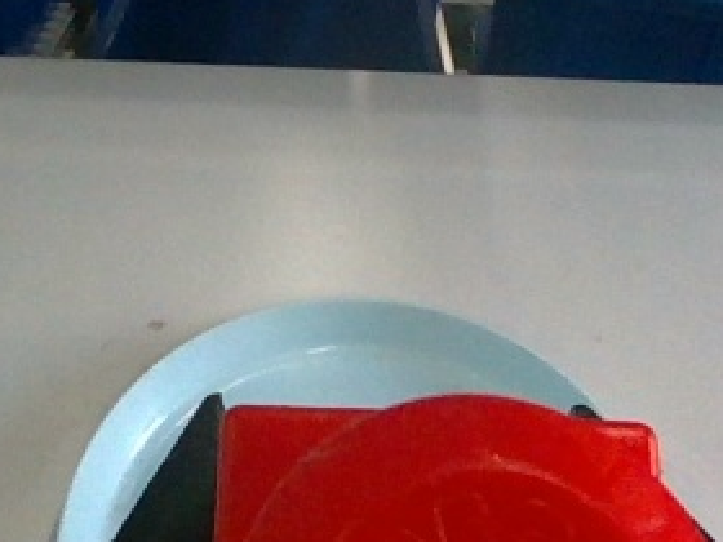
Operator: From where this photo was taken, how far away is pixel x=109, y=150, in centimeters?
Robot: Roughly 46.5 centimeters.
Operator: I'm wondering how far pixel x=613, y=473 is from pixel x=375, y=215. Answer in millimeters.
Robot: Approximately 382 millimeters.
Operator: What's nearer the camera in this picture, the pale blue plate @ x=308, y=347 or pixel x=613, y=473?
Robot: That would be pixel x=613, y=473.
